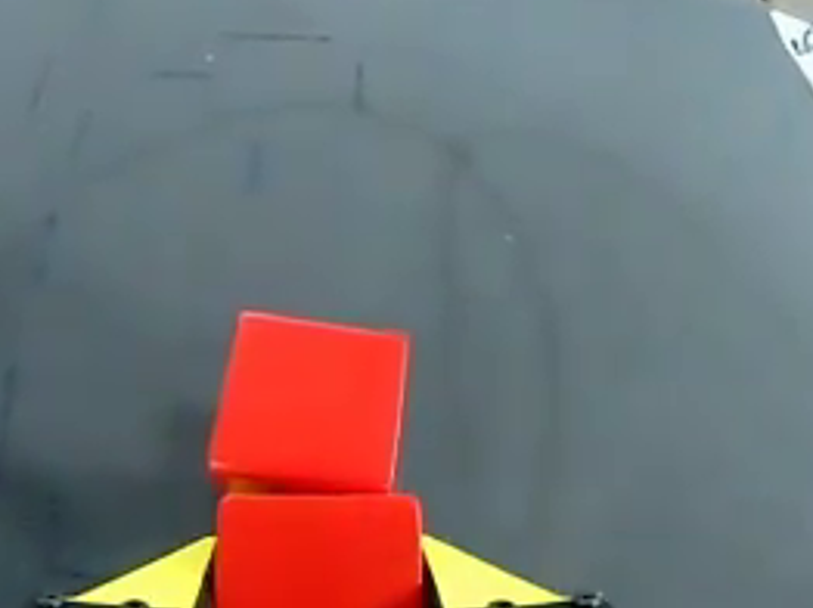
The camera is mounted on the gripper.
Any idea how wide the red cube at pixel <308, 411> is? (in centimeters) 3.1 cm.
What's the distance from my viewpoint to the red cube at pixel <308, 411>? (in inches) 4.4 in.
